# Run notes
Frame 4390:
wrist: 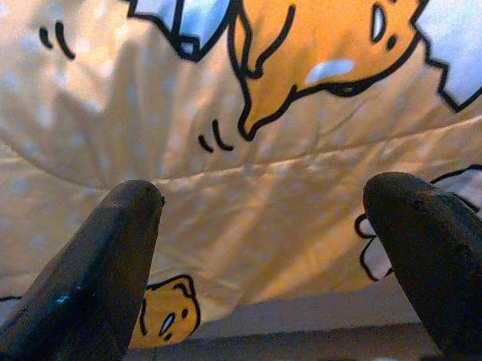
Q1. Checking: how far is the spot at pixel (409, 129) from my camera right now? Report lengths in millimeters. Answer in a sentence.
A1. The depth is 258 mm.

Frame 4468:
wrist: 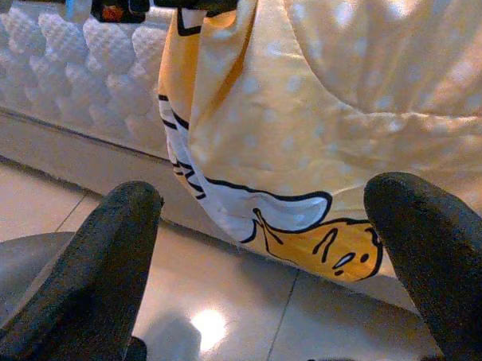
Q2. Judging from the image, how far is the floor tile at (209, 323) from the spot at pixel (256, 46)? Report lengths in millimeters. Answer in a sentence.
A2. They're about 545 mm apart.

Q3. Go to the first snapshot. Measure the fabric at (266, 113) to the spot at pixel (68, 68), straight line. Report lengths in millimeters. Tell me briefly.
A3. Around 141 mm, point to point.

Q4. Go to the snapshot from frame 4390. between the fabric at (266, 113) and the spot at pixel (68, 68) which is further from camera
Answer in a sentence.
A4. The more distant is the fabric at (266, 113).

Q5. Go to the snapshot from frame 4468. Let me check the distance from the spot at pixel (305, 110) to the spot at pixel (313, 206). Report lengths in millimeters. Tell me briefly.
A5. Just about 100 mm.

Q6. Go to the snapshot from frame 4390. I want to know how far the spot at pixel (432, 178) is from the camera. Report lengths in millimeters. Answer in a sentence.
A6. Its depth is about 285 mm.

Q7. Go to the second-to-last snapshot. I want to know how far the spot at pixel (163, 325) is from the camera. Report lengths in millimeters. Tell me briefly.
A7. 367 mm.

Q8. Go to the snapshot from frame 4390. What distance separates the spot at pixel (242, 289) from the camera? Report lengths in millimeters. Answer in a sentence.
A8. The camera is 366 mm from the spot at pixel (242, 289).

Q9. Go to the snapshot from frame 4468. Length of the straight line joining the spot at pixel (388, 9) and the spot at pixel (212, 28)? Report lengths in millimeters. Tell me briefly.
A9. Roughly 115 mm in a straight line.

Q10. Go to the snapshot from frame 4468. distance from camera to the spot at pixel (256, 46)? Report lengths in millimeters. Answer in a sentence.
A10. The depth is 221 mm.

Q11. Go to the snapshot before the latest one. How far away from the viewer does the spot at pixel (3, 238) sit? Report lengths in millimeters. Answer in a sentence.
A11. That's 236 mm.

